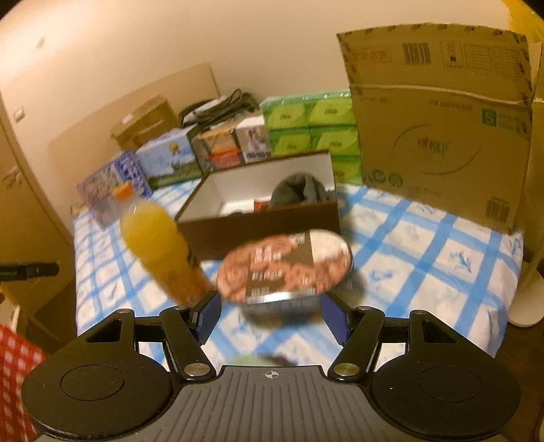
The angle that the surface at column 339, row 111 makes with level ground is 83 deg.
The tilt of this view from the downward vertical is 55 deg.
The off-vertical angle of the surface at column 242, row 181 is 2 deg.
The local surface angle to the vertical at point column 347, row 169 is 8 deg.
